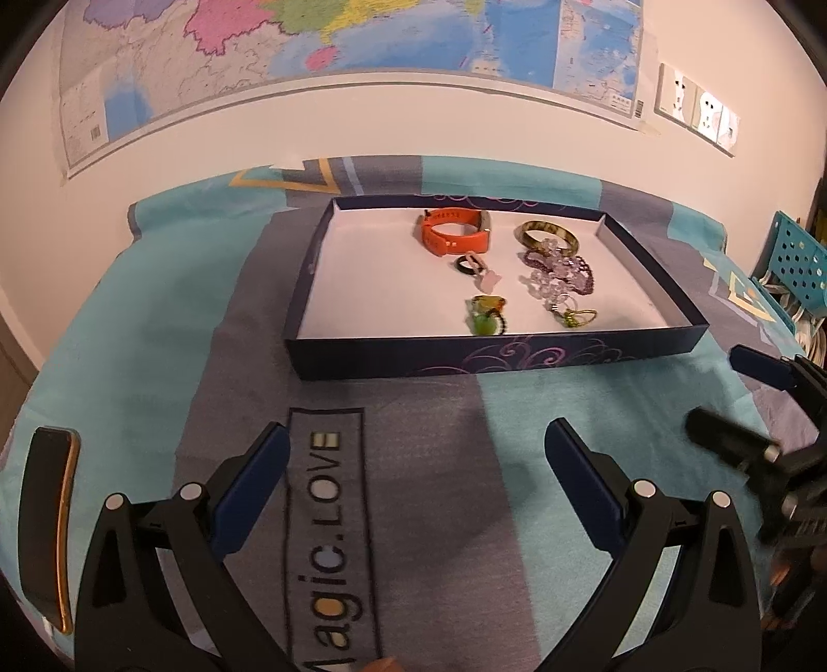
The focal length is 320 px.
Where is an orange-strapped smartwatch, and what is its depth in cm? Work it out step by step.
Pixel: (440, 243)
Edges: (421, 233), (490, 228)
Size in pixels = √((490 - 421)² + (233 - 228)²) = 69 px
True size ≈ 5.8 cm
Distance from the camera = focal length × true size / size in pixels = 320 × 5.8 / 69 = 26.9 cm
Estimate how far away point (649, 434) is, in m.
0.14
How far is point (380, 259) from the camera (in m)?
0.25
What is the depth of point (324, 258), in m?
0.24
